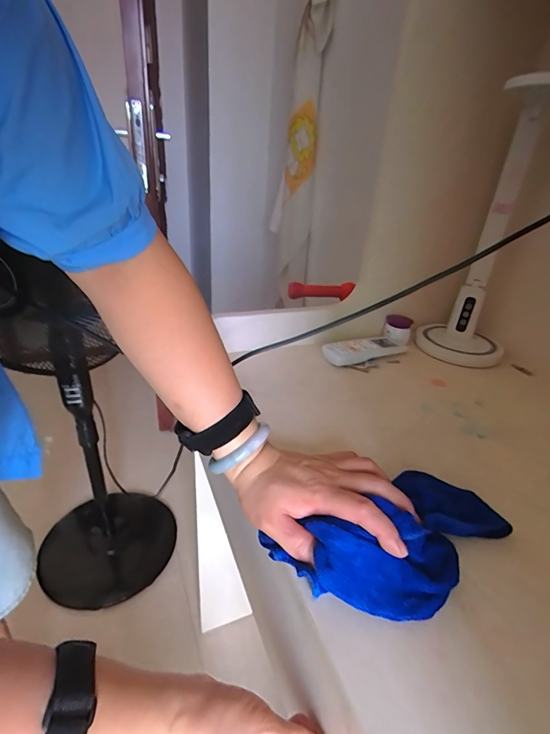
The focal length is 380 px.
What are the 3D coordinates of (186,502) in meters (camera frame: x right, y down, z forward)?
(-0.293, 0.447, 1.251)

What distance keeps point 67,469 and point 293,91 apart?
1.432 meters

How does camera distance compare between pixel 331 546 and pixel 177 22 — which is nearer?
pixel 331 546

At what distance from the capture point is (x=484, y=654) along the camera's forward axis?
25.3 centimetres

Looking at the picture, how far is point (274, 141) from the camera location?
1.297 m

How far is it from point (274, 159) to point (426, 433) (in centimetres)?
117.6

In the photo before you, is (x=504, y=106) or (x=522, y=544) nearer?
(x=522, y=544)

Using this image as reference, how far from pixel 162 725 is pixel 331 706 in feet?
0.366

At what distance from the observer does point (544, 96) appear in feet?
1.239

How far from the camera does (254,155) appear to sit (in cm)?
139.8

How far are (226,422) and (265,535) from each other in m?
0.097

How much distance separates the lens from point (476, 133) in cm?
57.9

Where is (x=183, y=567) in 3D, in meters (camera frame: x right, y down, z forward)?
(-0.263, 0.580, 1.095)

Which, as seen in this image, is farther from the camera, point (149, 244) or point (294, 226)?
point (294, 226)

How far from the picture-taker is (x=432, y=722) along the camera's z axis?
218 mm

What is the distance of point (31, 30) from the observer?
0.665ft

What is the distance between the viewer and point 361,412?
50.1 centimetres

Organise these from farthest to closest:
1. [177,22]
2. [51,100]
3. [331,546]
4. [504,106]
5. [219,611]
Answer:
1. [177,22]
2. [219,611]
3. [504,106]
4. [331,546]
5. [51,100]

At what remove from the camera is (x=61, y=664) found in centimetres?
23.6

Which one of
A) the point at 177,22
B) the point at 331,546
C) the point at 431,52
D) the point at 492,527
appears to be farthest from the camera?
the point at 177,22

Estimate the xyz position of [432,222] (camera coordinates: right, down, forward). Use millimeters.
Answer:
(396, -362, 953)

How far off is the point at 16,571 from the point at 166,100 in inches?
71.44

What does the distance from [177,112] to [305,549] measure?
1869 mm
